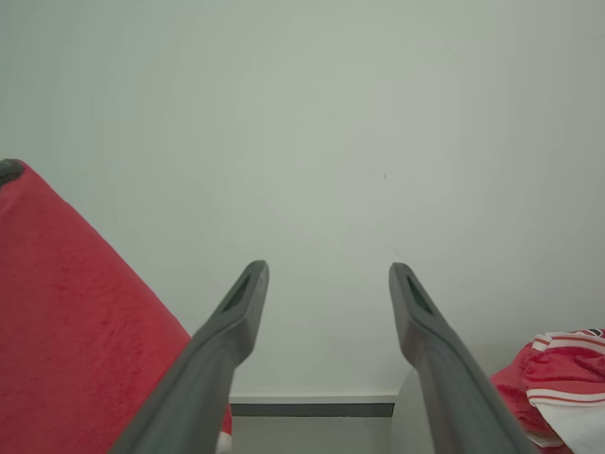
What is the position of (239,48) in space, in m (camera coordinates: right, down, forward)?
(-0.124, -0.352, 0.643)

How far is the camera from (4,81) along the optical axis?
745 millimetres

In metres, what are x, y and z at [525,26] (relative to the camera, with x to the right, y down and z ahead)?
(0.404, -0.368, 0.537)

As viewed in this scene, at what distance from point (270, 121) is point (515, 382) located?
60.4 centimetres

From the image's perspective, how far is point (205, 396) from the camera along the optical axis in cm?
6.2

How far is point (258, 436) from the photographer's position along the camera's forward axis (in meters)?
0.725

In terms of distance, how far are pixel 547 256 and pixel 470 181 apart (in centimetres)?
23.9

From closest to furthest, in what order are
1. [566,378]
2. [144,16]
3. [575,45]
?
[566,378] → [575,45] → [144,16]

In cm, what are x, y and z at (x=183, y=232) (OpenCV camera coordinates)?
(-27.6, 1.4, 73.5)

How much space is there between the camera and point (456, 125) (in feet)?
1.951

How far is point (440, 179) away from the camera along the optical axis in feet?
2.028

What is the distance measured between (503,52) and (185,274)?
812 mm

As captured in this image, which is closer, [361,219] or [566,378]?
[566,378]

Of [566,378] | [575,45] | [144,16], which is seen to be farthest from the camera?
[144,16]

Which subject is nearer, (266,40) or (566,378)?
(566,378)

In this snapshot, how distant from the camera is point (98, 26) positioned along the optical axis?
68.4 cm

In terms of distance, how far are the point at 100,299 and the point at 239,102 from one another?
0.556 m

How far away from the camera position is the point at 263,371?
77.0 cm

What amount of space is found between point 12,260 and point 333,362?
2.239 ft

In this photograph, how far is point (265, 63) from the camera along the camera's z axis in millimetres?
641

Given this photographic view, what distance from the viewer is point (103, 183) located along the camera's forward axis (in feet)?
2.456

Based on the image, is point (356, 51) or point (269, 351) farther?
point (269, 351)

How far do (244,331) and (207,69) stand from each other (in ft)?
2.292
